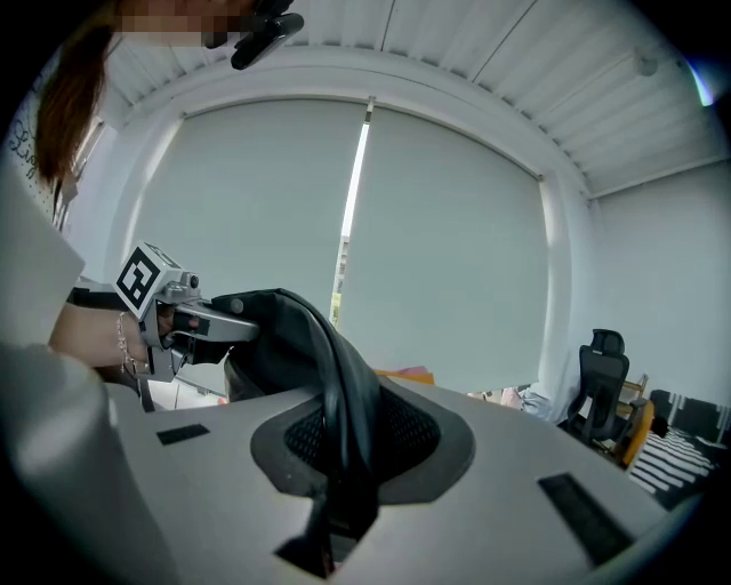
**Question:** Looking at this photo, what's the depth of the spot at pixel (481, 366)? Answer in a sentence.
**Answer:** It's 0.976 meters away.

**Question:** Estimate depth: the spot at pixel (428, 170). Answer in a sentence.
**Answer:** I'd estimate 0.953 meters.

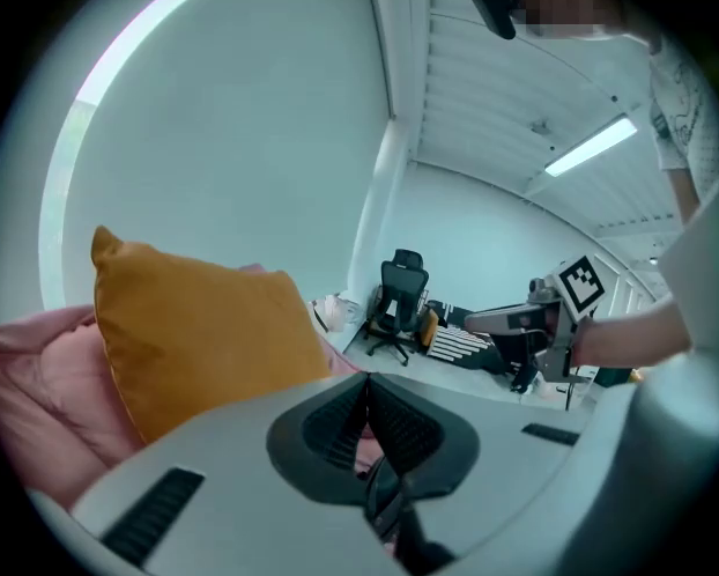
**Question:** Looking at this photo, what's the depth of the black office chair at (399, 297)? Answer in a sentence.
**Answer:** It's 1.719 meters away.

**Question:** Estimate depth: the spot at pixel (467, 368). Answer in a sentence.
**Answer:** I'd estimate 1.875 meters.

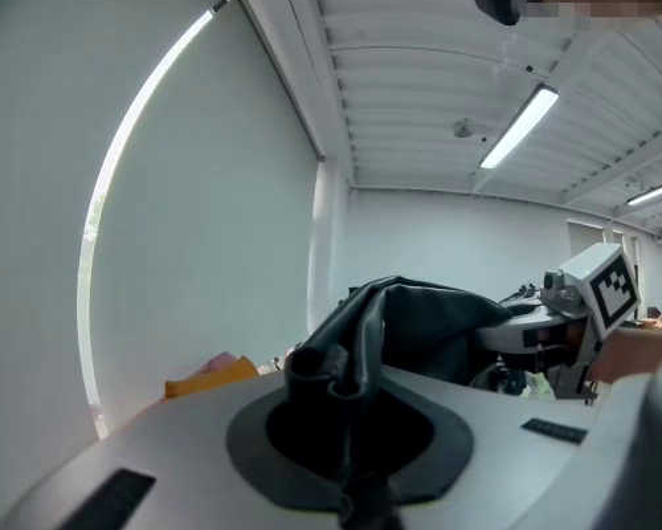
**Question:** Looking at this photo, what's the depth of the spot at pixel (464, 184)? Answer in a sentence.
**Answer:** It's 2.590 meters away.

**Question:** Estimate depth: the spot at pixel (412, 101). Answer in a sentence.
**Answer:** I'd estimate 1.485 meters.

